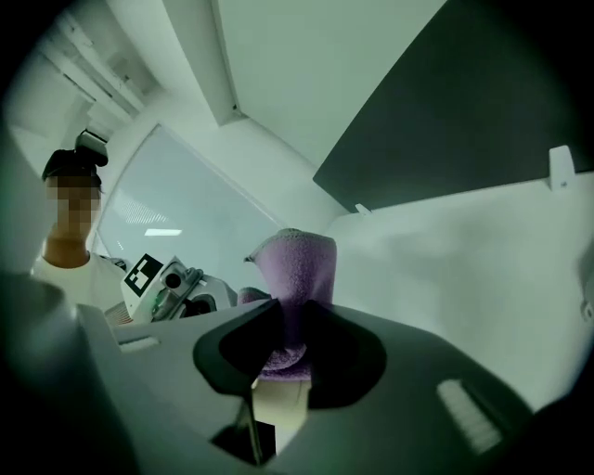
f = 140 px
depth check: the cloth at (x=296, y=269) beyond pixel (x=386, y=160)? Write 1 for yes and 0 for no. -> 0
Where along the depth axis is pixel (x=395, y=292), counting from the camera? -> 0.238 m
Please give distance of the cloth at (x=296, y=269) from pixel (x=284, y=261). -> 0.011 m
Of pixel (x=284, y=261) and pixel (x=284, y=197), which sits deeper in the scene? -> Pixel (x=284, y=197)
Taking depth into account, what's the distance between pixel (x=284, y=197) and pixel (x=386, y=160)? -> 0.708 m
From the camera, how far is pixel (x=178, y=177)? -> 0.854 m
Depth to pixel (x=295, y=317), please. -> 0.095 m
